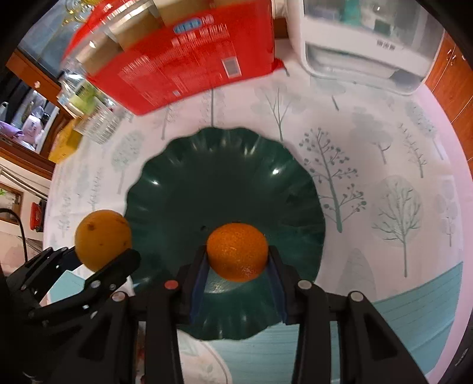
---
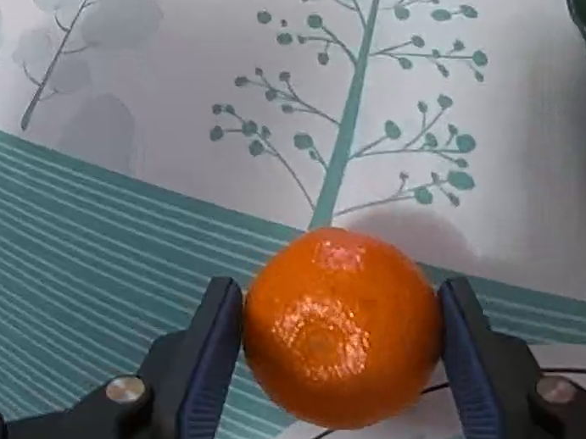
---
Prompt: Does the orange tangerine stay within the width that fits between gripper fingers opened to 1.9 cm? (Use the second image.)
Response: Nope

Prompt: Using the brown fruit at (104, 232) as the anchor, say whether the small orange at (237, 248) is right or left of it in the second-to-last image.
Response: Right

